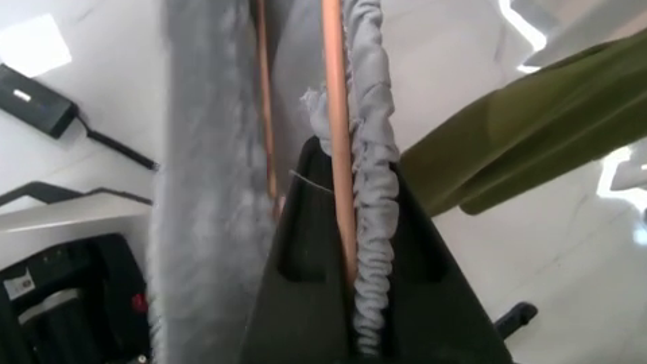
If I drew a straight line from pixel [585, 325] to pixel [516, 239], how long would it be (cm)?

About 28 cm.

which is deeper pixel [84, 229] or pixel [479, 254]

That's pixel [479, 254].

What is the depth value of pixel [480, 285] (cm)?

The camera is 114 cm from pixel [480, 285].

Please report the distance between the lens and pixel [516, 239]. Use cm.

I'd estimate 119 cm.

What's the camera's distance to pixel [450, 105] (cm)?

It's about 124 cm away.

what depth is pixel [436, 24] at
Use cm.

Somewhere near 129 cm.

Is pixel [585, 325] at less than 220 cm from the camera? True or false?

true

